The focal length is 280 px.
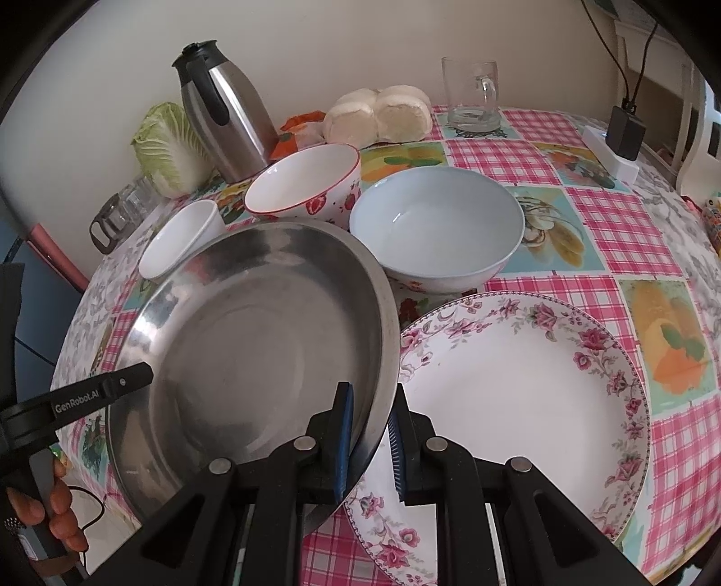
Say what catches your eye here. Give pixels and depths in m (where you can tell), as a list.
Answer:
- square white bowl (180, 243): 0.282 m
- glass mug (471, 94)
- strawberry bowl (306, 185): 0.264 m
- pale blue bowl (437, 225): 0.193 m
- floral plate (517, 397): 0.142 m
- steel thermos (225, 112): 0.268 m

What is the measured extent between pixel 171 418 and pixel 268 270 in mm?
141

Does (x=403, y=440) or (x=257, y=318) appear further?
(x=257, y=318)

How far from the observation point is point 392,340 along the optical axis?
4.74 inches

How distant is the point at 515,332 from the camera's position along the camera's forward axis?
0.510ft

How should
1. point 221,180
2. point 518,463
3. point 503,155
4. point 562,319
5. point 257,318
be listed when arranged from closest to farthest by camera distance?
point 518,463 < point 562,319 < point 257,318 < point 503,155 < point 221,180

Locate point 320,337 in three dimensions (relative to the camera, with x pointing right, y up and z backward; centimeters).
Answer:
(-2.8, -1.2, -16.8)

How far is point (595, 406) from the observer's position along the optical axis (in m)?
0.119

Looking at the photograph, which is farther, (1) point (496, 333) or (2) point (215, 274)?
(2) point (215, 274)

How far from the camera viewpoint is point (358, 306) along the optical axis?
0.161 metres

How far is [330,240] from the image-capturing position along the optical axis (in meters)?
0.169

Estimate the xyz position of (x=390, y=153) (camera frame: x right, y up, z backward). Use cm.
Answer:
(3.3, 21.4, -31.3)

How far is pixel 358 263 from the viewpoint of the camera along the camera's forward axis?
0.151 metres

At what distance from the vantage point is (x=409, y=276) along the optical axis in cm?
14.3

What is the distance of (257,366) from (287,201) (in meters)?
0.178

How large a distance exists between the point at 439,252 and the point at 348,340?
8.6 cm

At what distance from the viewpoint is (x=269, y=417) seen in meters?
0.150

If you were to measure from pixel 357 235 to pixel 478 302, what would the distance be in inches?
3.36
